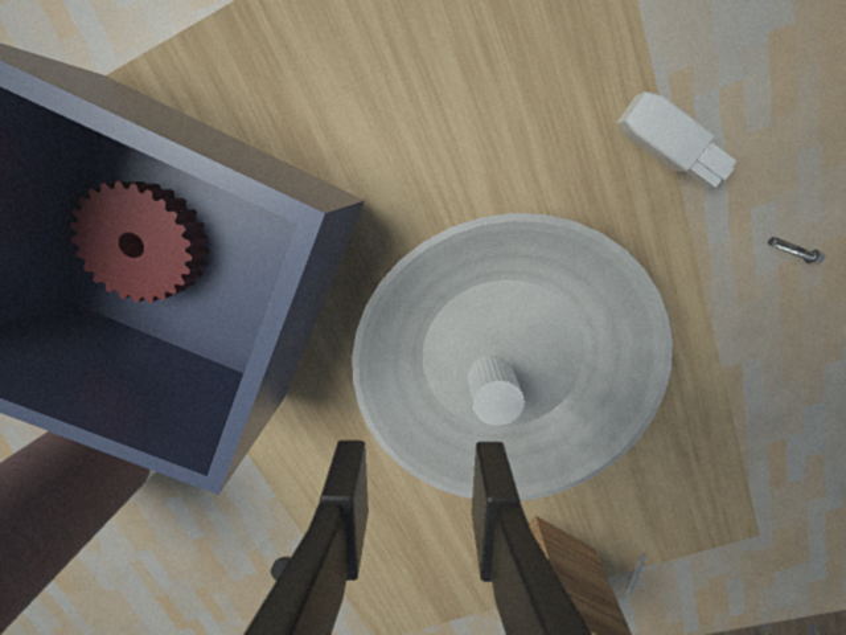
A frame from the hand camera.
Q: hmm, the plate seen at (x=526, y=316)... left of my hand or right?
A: right
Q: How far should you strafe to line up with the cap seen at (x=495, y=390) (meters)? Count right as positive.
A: 0.032
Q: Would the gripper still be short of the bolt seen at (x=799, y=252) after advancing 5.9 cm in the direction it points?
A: Yes
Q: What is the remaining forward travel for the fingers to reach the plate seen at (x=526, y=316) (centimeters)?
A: 9.4
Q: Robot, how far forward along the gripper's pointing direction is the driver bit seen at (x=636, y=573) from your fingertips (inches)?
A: 3.6
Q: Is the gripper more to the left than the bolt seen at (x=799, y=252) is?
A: Yes
